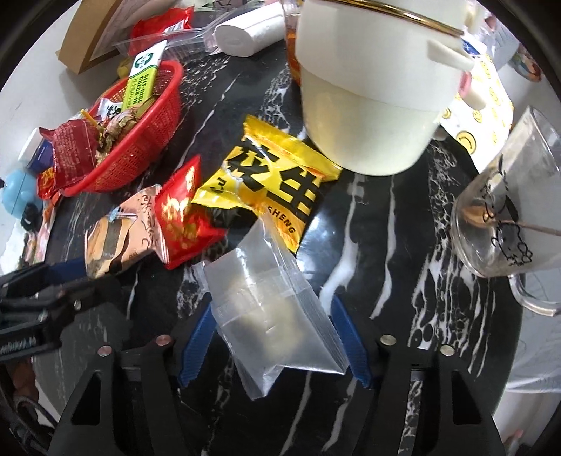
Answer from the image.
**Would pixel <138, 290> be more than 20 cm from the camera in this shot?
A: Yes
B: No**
B

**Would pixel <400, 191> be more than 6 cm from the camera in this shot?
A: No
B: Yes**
B

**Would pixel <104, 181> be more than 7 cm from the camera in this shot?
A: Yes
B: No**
A

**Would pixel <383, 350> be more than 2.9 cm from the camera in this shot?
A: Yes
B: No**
A

